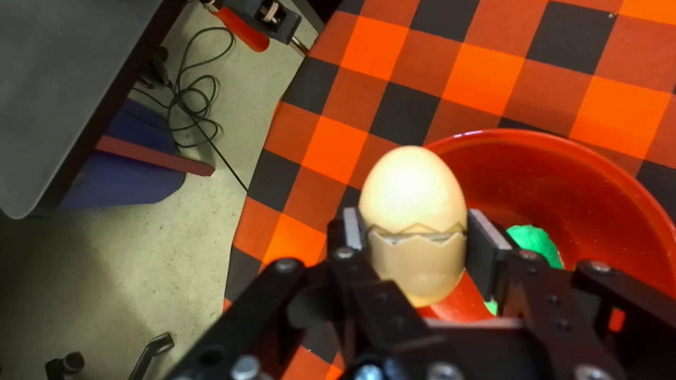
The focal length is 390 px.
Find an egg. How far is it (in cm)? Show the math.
Pixel: (412, 199)
Edge pixels: (398, 147), (434, 302)
Size in pixels = √((434 - 398)² + (302 - 147)²) = 159 px
Physical size ≈ 6.5 cm
Depth = focal length × physical size / size in pixels = 390 × 6.5 / 159 = 15.9 cm
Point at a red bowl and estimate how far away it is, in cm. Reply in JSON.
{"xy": [541, 182], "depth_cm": 22.4}
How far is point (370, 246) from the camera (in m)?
0.153
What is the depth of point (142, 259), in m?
1.343
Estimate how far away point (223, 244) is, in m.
1.241
